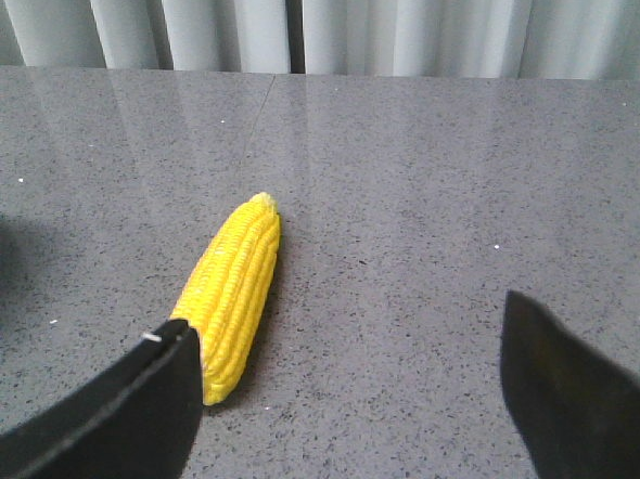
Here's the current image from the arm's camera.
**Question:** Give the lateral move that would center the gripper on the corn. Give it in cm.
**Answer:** 7.5cm to the left

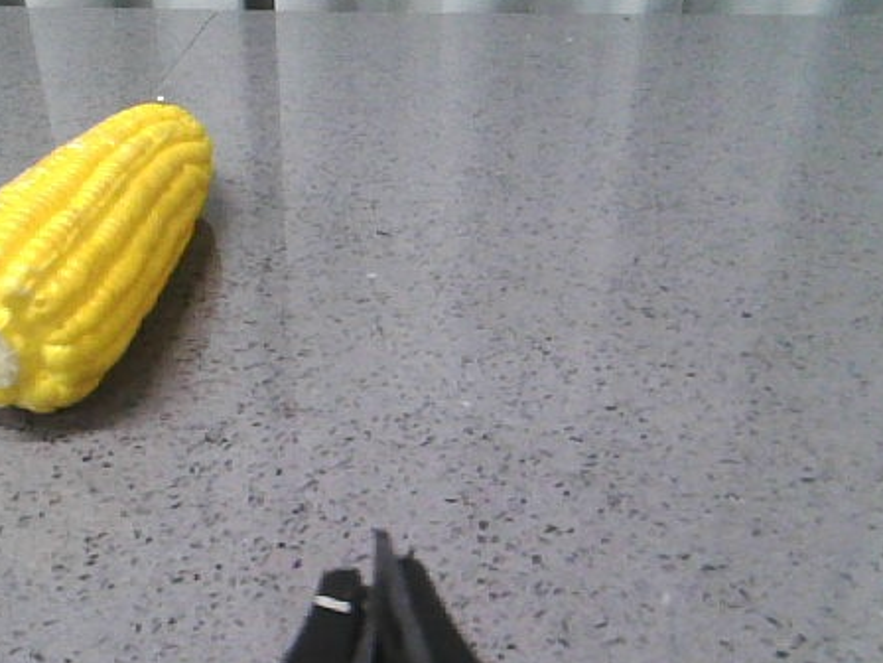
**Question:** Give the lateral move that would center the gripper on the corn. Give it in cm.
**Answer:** 8.0cm to the left

